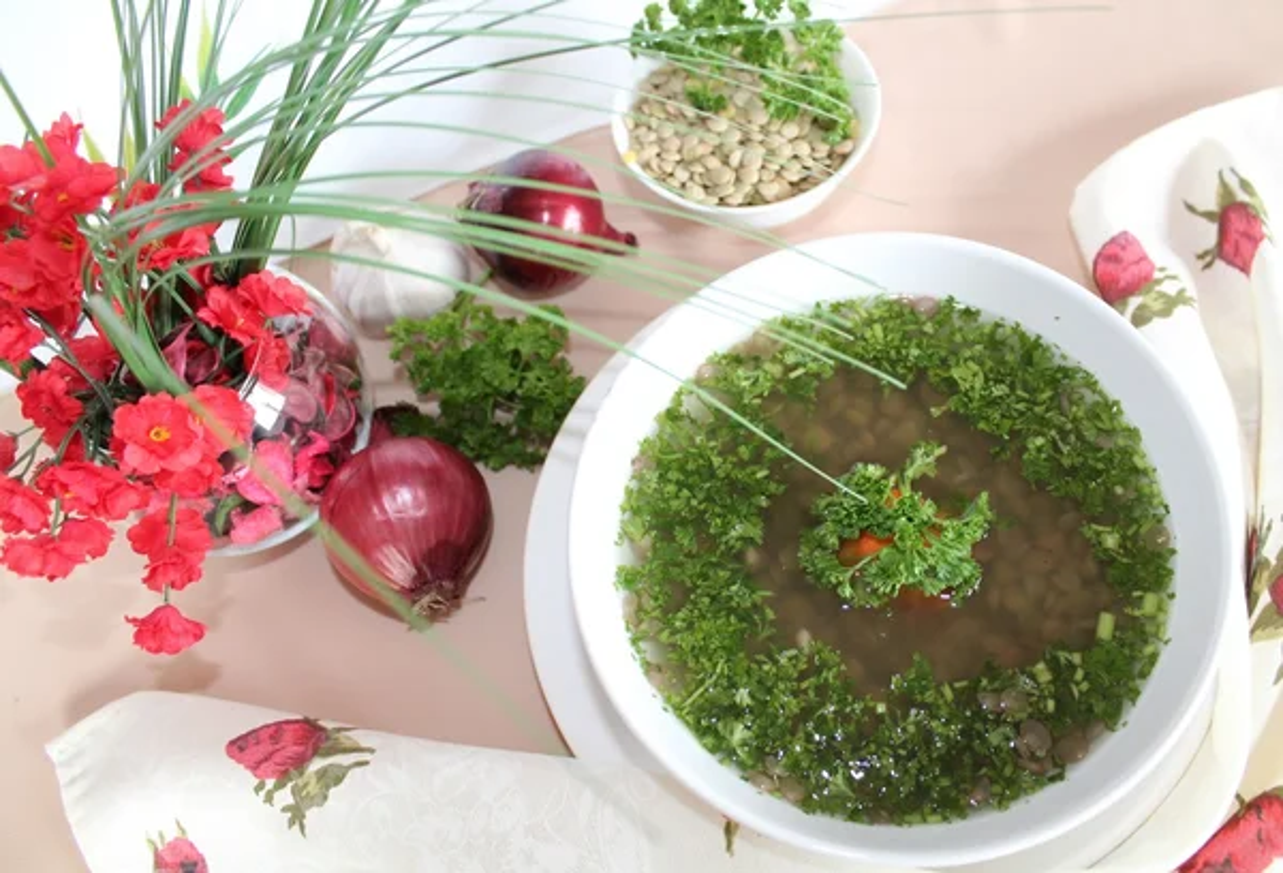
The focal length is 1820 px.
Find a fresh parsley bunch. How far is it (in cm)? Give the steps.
Position in the image: (892, 535)
Edges: (802, 542), (986, 531)
Span in the image = sqrt((986 - 802)^2 + (542 - 531)^2) = 184 px
Physical span: about 7.2 cm
Depth = focal length * physical span / span in the image = 1820 * 7.2 / 184 = 71.2 cm
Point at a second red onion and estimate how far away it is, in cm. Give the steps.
Position in the image: (542, 215)
Edges: (482, 180), (621, 253)
Span in the image = sqrt((621 - 482)^2 + (253 - 180)^2) = 157 px
Physical span: about 7.1 cm
Depth = focal length * physical span / span in the image = 1820 * 7.1 / 157 = 82.3 cm
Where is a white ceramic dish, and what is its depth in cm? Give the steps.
Position in the image: (1038, 317)
Edges: (595, 420), (1217, 638)
Span in the image = sqrt((1217 - 595)^2 + (638 - 420)^2) = 659 px
Physical span: about 25.6 cm
Depth = focal length * physical span / span in the image = 1820 * 25.6 / 659 = 70.7 cm
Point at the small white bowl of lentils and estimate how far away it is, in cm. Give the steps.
Position in the image: (738, 144)
Edges: (614, 140), (869, 146)
Span in the image = sqrt((869 - 614)^2 + (146 - 140)^2) = 255 px
Physical span: about 11.5 cm
Depth = focal length * physical span / span in the image = 1820 * 11.5 / 255 = 82.1 cm
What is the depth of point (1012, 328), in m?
0.749
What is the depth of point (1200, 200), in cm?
80.2
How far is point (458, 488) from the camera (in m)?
0.773
